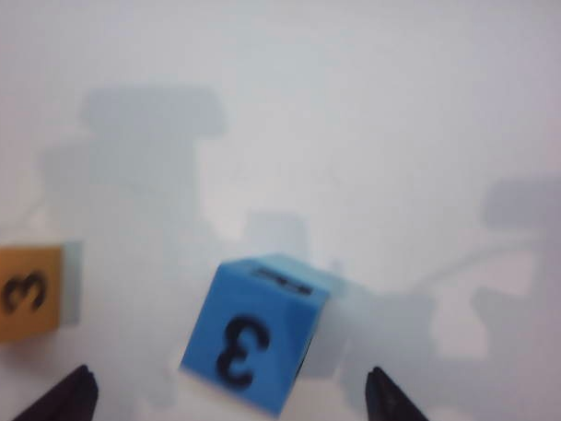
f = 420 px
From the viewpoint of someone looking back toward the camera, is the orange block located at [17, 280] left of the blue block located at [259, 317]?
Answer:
No
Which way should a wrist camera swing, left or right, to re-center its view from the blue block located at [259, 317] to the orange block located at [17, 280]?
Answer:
Left
